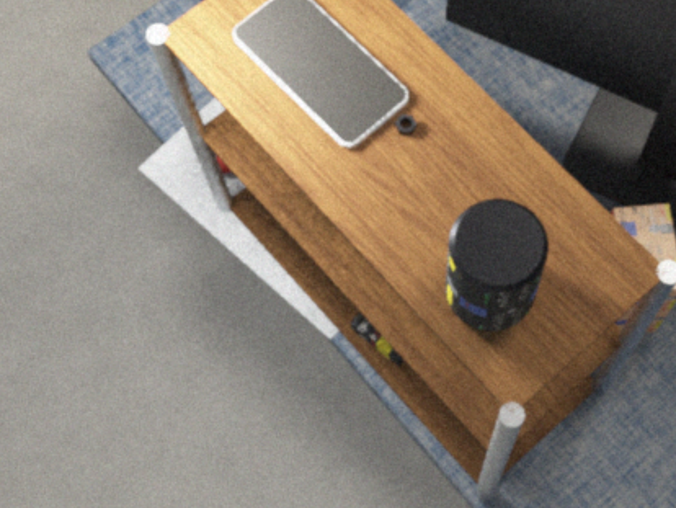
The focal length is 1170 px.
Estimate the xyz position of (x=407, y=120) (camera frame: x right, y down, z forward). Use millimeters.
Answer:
(60, -116, 1015)

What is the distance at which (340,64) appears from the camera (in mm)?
1033

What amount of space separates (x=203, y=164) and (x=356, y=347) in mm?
273

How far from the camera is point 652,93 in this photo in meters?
1.310

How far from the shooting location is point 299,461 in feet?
7.401

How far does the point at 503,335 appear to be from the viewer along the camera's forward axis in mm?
947

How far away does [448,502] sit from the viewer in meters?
2.211

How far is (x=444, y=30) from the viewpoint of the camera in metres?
1.508

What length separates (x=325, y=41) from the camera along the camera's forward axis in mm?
1041

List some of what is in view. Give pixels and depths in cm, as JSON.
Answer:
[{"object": "phone", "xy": [320, 66], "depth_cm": 103.3}, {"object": "can", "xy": [495, 263], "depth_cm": 85.3}]

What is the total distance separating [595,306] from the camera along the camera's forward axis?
95.1cm

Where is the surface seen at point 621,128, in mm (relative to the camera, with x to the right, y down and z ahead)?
(352, -156, 1434)

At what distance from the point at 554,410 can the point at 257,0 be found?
575mm
